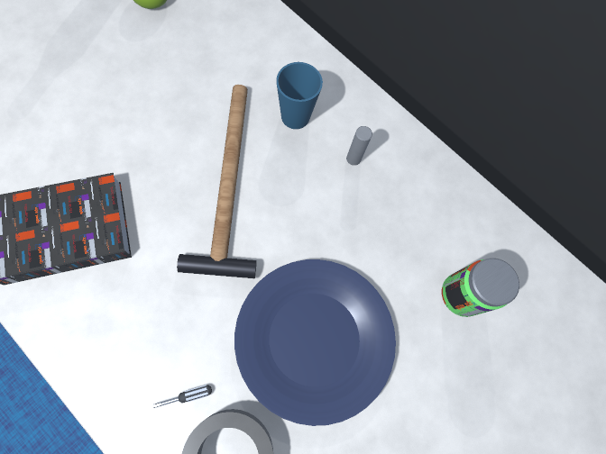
Tell me the distance from the camera to the hammer at (x=224, y=204). Measure in cm. Leave out the unit. 66.7
Find the distance between the spot at (x=319, y=23) and the camera. Measure in cm. Leave out the unit. 118.3
Work out how far the cup at (x=298, y=87) is from the camera's viewpoint. Measure in cm. Leave out the unit. 71.6
